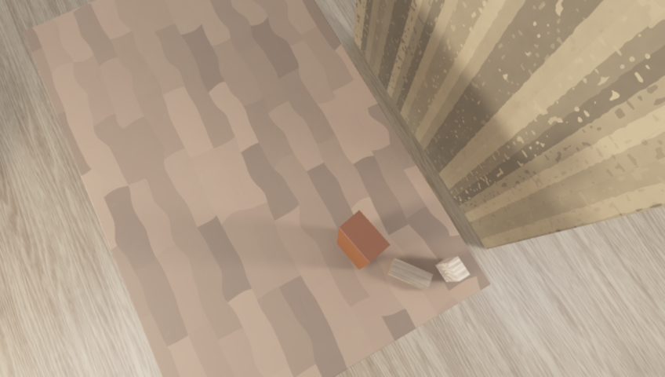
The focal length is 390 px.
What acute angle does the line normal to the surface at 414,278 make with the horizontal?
90°.
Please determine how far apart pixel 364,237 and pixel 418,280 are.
247 millimetres.
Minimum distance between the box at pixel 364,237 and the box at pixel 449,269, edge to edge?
127 millimetres.
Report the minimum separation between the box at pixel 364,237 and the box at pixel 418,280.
38 millimetres.
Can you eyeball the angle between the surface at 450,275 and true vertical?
1°.
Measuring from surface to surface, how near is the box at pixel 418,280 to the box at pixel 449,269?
20 millimetres.
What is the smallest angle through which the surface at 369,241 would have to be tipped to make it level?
0°.
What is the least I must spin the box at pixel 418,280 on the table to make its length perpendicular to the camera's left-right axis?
67°.
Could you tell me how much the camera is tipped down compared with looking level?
76°.
